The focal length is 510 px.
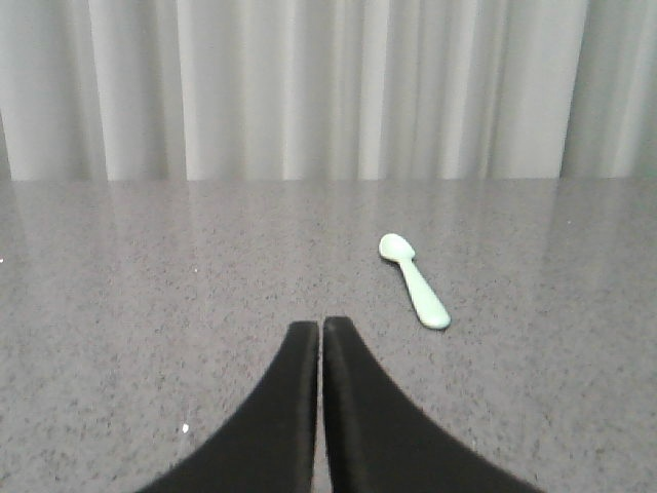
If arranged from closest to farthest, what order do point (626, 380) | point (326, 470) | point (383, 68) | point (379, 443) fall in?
point (379, 443), point (326, 470), point (626, 380), point (383, 68)

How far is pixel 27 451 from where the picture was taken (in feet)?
0.862

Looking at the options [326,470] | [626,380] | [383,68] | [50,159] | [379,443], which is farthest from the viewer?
[50,159]

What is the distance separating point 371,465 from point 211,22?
73.3 cm

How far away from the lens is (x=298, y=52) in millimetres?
717

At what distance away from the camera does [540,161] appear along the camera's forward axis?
0.789m

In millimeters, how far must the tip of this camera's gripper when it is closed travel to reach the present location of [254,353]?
234

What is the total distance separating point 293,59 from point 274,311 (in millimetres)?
438

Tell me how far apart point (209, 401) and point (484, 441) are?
0.154m

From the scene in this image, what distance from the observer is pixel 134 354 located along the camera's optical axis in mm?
343

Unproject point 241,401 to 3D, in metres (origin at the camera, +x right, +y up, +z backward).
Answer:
(-0.044, -0.102, -0.300)

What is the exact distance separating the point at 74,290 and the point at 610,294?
1.467ft

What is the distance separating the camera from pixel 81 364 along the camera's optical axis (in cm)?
33.4

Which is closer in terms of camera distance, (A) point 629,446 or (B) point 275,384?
(B) point 275,384

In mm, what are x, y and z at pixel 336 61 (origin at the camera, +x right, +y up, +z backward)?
(28, 244, -756)

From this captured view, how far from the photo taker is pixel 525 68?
0.759m

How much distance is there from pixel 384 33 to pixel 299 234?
1.091 feet

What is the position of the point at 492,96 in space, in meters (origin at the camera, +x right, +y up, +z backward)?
(0.266, 0.199, -0.782)

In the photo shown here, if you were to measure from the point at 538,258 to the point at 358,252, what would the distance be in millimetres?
173

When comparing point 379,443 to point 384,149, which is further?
point 384,149

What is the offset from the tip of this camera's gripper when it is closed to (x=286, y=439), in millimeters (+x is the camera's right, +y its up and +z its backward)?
(-4, 1, 49)

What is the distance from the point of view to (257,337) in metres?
0.363

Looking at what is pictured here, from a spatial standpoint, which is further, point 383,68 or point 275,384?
point 383,68

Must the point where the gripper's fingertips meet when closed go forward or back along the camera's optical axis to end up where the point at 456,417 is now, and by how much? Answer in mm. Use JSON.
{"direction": "forward", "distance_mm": 168}

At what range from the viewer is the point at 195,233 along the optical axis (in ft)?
1.819

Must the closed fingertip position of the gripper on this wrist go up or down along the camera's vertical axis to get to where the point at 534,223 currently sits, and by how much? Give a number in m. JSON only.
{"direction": "up", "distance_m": 0.033}

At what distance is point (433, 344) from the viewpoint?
1.168 feet
